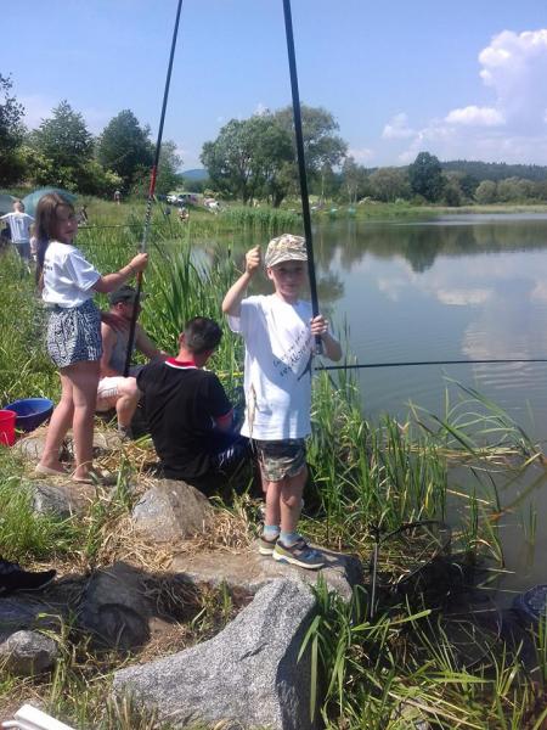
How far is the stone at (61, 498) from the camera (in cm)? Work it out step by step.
Edges: (28, 488), (93, 500)
Real size ≈ 26.0 cm
Apparent size = sqrt((93 - 28)^2 + (500 - 488)^2) = 66 px
Focal length ≈ 690 px
Distance = focal length * real size / apparent size = 690 * 26.0 / 66 = 271.8 cm
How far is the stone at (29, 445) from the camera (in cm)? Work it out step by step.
Edges: (33, 431), (33, 462)
Real size ≈ 15.2 cm
Apparent size = 462 - 431 = 31 px
Distance = focal length * real size / apparent size = 690 * 15.2 / 31 = 338.3 cm
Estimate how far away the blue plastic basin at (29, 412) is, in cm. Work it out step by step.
Edges: (4, 409), (53, 409)
Real size ≈ 27.1 cm
Apparent size = 53 - 4 = 49 px
Distance = focal length * real size / apparent size = 690 * 27.1 / 49 = 381.6 cm
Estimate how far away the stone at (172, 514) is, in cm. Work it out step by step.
Edges: (131, 512), (213, 512)
Real size ≈ 31.9 cm
Apparent size = 213 - 131 = 82 px
Distance = focal length * real size / apparent size = 690 * 31.9 / 82 = 268.4 cm
